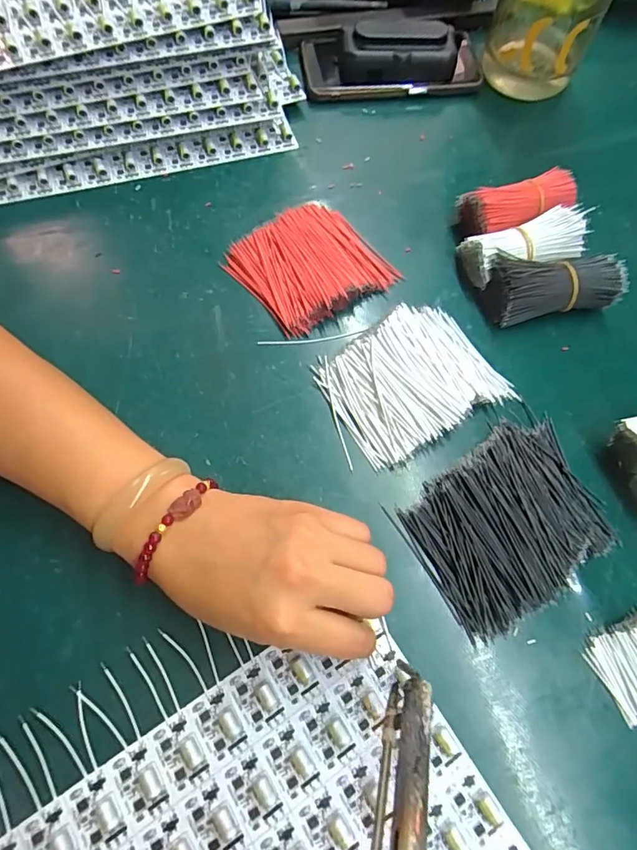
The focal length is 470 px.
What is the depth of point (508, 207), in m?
0.36
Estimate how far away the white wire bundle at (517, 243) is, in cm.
36.4
